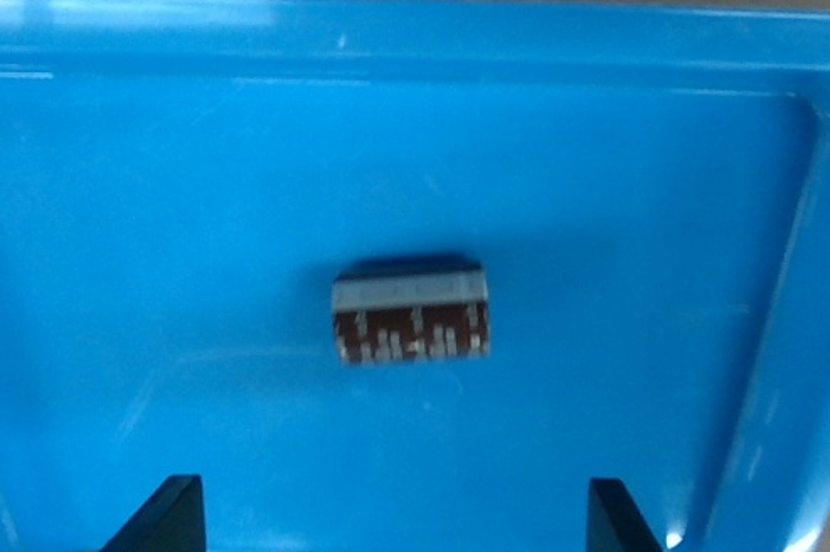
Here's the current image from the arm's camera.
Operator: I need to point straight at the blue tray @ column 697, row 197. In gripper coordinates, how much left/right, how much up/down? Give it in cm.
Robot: 9.4 right, 8.1 up
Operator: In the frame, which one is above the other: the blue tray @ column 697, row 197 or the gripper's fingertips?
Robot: the blue tray @ column 697, row 197
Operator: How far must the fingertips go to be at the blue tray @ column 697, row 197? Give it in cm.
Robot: 13.4
